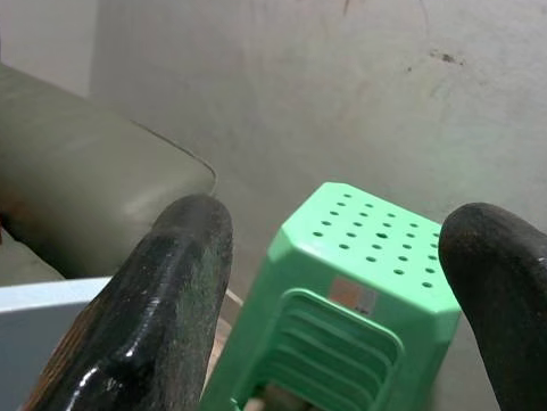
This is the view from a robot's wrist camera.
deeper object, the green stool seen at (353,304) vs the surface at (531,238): green stool seen at (353,304)
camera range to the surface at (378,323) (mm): 606
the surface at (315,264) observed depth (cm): 61.6
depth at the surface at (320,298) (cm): 62.5
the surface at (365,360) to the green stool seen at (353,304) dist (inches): 3.5
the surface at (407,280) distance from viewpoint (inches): 24.0
